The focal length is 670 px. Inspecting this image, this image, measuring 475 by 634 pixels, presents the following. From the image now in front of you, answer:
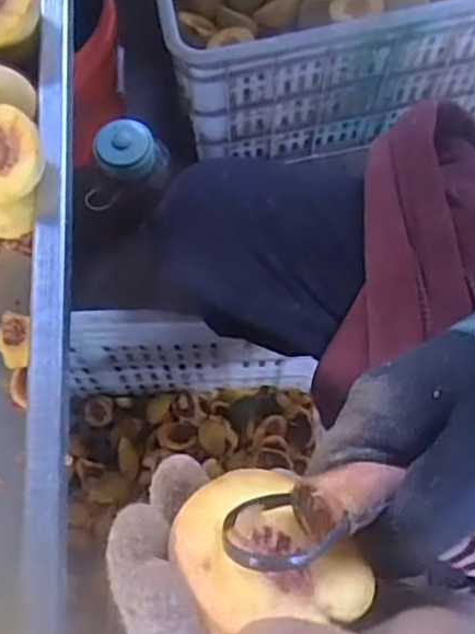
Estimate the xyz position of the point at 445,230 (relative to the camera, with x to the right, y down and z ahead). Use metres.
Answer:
(0.136, -0.057, 0.441)

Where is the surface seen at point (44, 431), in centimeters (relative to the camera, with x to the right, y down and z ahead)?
(-11.8, 7.0, 40.7)

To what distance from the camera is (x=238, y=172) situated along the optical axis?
460 mm

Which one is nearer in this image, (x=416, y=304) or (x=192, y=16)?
(x=416, y=304)

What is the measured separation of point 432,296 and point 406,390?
9.07 inches

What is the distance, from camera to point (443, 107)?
0.459m

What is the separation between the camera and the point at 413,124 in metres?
0.441

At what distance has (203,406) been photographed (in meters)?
0.846

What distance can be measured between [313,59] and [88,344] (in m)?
0.438

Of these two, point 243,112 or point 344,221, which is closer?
point 344,221

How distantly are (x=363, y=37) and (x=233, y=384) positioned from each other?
0.443 meters

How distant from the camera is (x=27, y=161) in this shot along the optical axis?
42.2 cm

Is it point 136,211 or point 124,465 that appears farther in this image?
point 124,465

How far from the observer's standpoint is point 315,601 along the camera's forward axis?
8.30 inches

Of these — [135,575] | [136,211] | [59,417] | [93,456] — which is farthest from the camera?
[93,456]

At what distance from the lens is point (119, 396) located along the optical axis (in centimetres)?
84.8

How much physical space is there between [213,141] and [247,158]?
0.258 feet

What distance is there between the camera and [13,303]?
0.476m

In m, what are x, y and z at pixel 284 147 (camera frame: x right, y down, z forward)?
(0.069, -0.251, 0.978)

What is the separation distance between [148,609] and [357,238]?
328 millimetres

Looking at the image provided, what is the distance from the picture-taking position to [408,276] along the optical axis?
440 millimetres

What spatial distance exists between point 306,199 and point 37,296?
195 mm

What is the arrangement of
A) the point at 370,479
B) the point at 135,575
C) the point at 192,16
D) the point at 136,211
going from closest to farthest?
the point at 135,575 < the point at 370,479 < the point at 136,211 < the point at 192,16
